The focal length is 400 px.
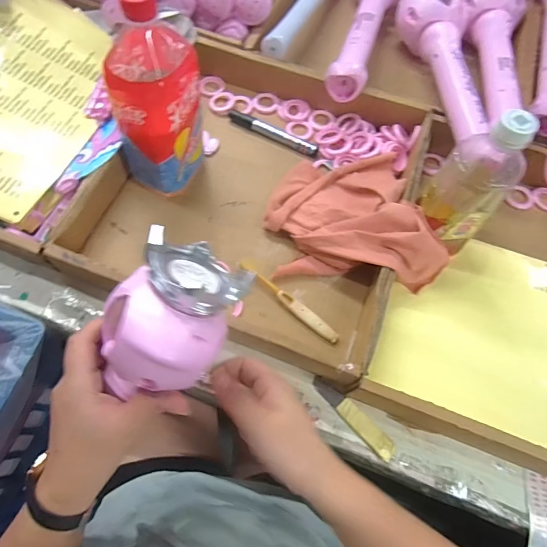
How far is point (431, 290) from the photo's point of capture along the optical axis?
48.2cm

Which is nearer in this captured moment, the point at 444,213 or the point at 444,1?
the point at 444,213

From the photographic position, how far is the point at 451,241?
0.477 metres

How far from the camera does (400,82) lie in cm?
62.9

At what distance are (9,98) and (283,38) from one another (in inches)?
14.12

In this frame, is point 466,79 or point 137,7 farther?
point 466,79

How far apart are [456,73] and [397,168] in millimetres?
138

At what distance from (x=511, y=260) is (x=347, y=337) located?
0.226 m

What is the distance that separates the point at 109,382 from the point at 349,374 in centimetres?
21.6

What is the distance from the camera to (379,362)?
43.6cm

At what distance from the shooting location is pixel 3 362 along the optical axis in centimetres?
37.8

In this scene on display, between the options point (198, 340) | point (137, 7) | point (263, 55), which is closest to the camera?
point (198, 340)

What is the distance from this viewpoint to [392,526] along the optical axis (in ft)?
0.959

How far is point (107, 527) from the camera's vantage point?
0.417 meters

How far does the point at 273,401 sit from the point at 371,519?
107mm

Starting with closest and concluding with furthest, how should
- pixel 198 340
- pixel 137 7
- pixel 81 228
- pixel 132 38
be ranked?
pixel 198 340
pixel 137 7
pixel 132 38
pixel 81 228

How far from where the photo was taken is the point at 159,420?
499 mm

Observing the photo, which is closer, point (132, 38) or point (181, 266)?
point (181, 266)

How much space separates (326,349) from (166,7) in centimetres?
50.9

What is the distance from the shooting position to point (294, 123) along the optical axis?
569 millimetres

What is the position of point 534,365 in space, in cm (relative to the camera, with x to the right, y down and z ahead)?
(27.8, 9.9, 44.7)

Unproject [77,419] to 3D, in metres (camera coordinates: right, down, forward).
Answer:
(-0.134, 0.100, 0.265)

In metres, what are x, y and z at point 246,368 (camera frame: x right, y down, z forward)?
(-0.022, 0.077, 0.324)
